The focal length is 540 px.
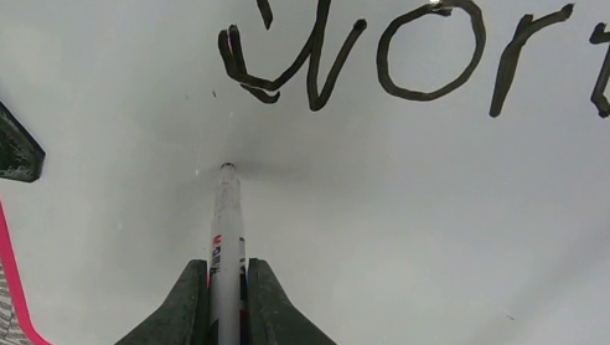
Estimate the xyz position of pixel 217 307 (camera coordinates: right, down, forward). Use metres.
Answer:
(-0.020, 0.030, 0.117)

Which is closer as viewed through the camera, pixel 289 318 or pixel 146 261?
pixel 289 318

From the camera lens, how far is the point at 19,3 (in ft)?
0.50

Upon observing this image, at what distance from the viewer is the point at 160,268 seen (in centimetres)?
21.2

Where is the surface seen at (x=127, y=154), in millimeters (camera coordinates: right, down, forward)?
(-62, -6, 181)

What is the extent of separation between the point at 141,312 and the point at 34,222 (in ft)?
0.20

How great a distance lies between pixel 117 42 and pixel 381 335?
0.17 metres

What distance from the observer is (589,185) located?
19.9 centimetres

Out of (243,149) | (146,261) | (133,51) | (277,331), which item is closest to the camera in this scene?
(277,331)

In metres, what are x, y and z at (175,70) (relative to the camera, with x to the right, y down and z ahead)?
(-0.041, -0.032, 0.167)

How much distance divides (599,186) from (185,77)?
146 mm

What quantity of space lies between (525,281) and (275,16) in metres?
0.14

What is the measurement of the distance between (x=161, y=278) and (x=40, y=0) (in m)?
0.12

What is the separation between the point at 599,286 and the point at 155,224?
177 millimetres

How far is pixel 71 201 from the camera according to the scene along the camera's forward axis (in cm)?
19.1

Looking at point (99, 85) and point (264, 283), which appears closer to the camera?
point (264, 283)

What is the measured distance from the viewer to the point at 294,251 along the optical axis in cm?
21.0

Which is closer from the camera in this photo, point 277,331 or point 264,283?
point 277,331

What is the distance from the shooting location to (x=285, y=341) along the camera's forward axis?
88 millimetres

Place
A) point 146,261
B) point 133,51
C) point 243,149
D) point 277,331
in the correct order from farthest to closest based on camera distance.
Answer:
point 146,261
point 243,149
point 133,51
point 277,331

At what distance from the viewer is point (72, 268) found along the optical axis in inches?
8.25

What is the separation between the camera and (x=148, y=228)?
0.656 ft

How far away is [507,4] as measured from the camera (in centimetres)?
16.3
